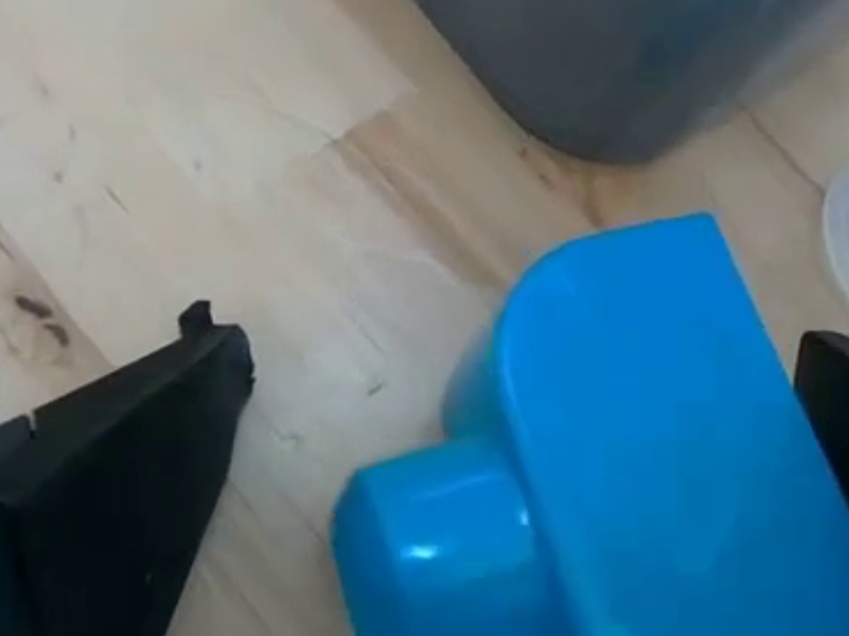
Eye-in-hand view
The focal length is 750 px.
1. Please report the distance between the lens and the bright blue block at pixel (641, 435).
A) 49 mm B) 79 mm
B)
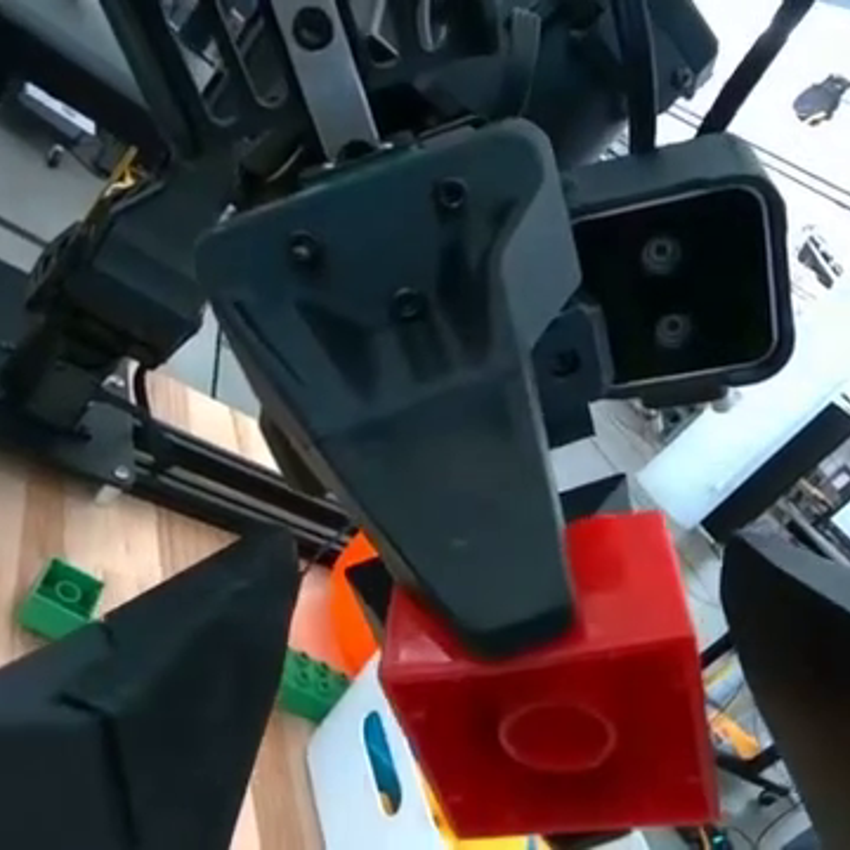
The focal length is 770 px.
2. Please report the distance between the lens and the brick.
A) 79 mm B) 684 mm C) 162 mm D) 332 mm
A)
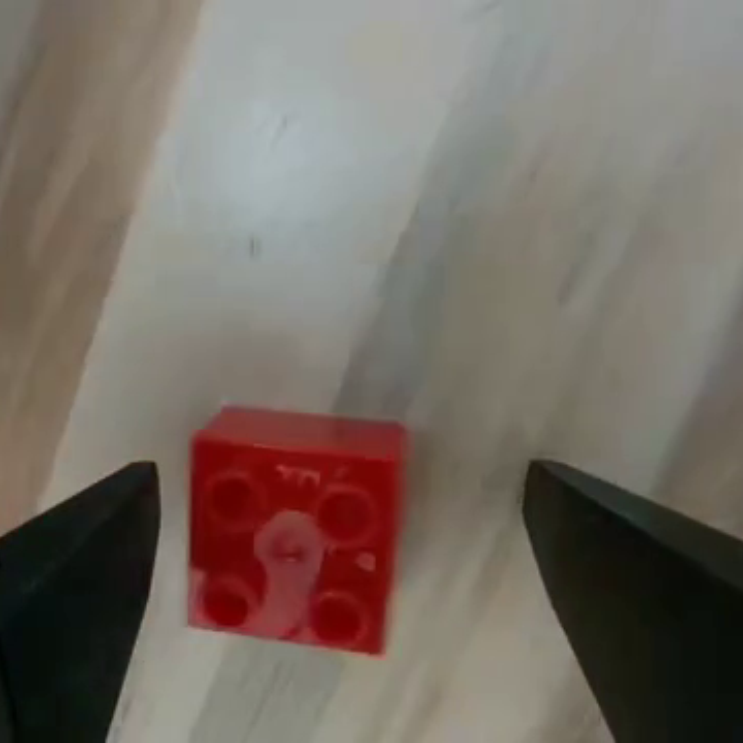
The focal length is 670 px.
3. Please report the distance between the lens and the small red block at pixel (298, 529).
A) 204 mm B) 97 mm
B)
